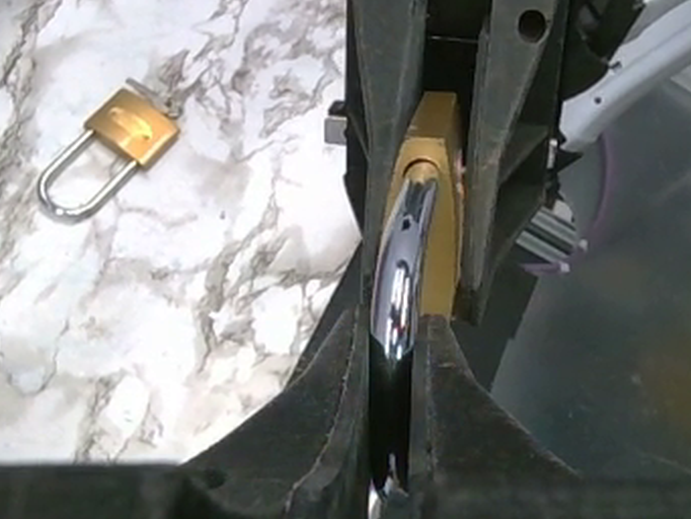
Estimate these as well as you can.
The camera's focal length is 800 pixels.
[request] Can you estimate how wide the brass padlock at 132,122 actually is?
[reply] The real width of the brass padlock at 132,122 is roughly 0.050 m.
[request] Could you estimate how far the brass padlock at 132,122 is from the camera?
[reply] The camera sees the brass padlock at 132,122 at a depth of 0.621 m.
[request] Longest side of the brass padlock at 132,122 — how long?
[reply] The estimate for the length of the brass padlock at 132,122 is 0.117 m.
